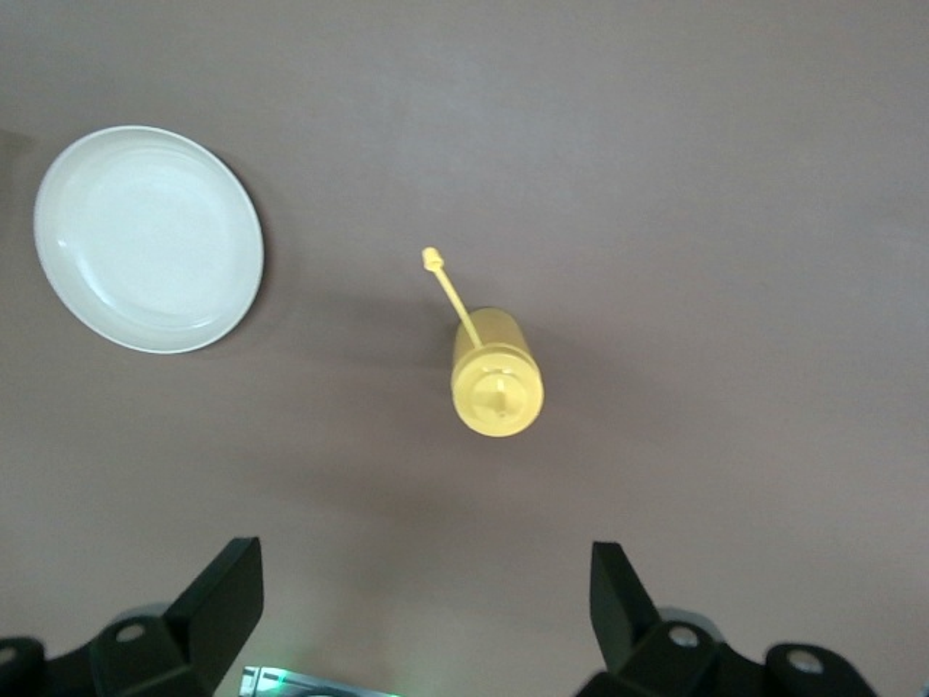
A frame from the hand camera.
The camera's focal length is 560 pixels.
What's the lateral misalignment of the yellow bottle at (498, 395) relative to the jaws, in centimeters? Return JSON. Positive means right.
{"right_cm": 3.3}
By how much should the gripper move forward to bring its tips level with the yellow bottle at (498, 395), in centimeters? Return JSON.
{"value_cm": 21.6}
